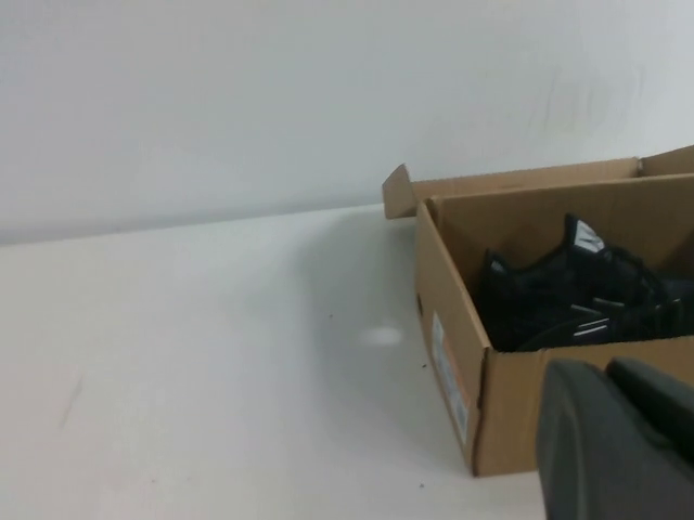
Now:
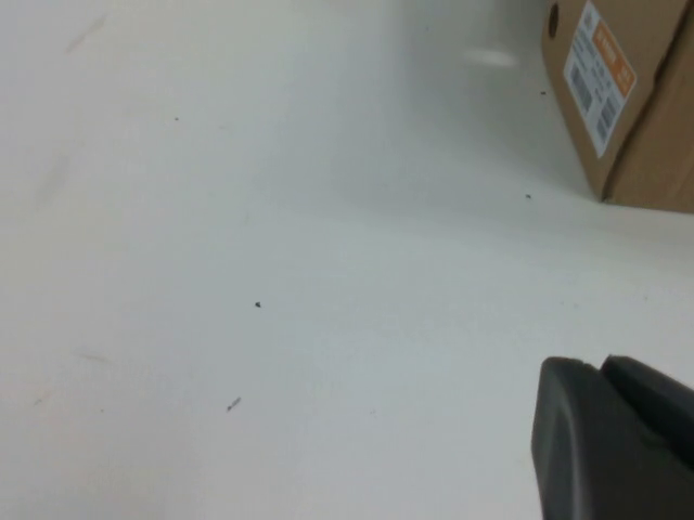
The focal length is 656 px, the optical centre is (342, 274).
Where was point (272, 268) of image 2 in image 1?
out of view
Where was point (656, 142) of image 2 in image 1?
[496, 438]
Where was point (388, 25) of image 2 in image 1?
[300, 317]
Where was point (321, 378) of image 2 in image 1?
out of view
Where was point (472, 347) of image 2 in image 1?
out of view
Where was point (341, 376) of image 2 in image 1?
out of view
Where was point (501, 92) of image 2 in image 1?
[392, 372]
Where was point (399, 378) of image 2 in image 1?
out of view
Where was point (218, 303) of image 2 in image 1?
out of view
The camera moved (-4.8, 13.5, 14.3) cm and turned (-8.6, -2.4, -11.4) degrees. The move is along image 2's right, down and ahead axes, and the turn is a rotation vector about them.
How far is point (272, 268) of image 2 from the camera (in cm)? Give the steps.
Same point in image 1: out of view, so can't triangulate
Depth by eye ≈ 30.9 cm
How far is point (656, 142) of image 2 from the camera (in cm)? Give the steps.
Same point in image 1: (496, 438)
Lens distortion: small
Without the rotation = (496, 438) rotated by (8.6, 2.4, 11.4) degrees = (495, 367)
Disparity in y = 367 - 142 = 225 px
Pixels from centre = 367 - 274 = 93 px
Depth = (focal length * move down - pixels from centre * move ahead) / disparity = (656 * 13.5 - 93 * 14.3) / 225 = (8856 - 1329.9) / 225 = 7526.1 / 225 = 33.4 cm
